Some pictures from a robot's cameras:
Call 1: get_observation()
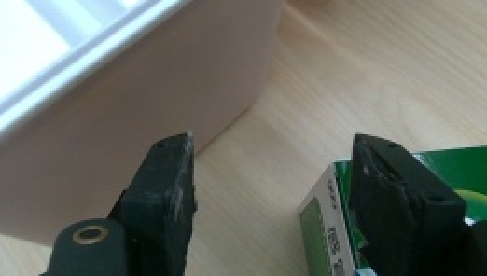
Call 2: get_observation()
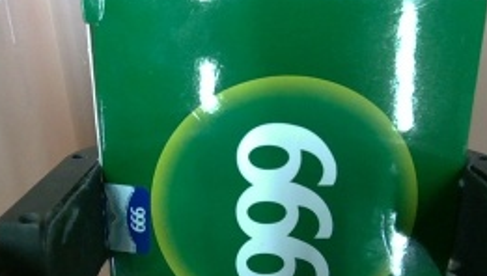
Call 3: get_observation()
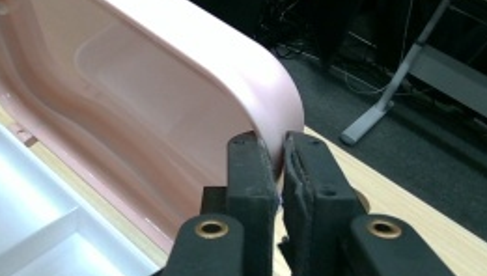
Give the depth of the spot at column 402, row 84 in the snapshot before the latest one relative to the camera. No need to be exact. About 8 cm
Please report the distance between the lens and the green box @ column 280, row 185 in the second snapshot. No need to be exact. About 8 cm
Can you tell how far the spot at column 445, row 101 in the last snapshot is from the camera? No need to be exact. About 218 cm
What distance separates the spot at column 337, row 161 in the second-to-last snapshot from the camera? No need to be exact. About 8 cm
